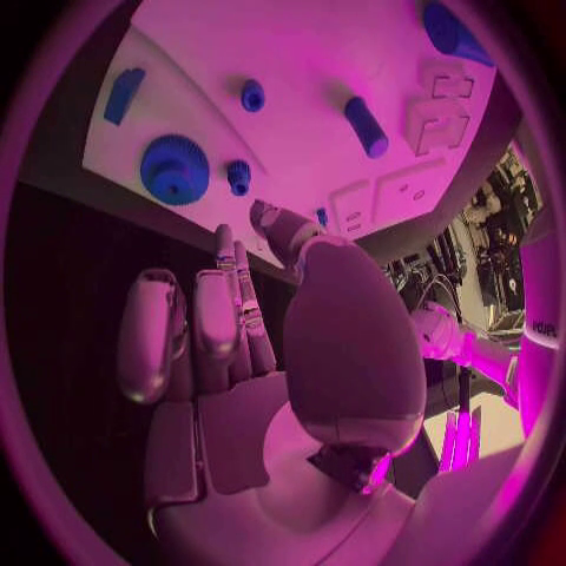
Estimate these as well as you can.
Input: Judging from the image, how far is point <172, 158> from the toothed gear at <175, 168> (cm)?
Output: 0.7 cm
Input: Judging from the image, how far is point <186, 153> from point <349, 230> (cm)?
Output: 26.2 cm
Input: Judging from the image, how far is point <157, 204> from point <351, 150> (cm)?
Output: 20.8 cm
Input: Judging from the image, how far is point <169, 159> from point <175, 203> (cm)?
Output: 3.7 cm
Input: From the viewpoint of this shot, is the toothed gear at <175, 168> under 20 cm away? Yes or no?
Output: Yes
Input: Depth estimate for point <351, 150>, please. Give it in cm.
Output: 11.8 cm
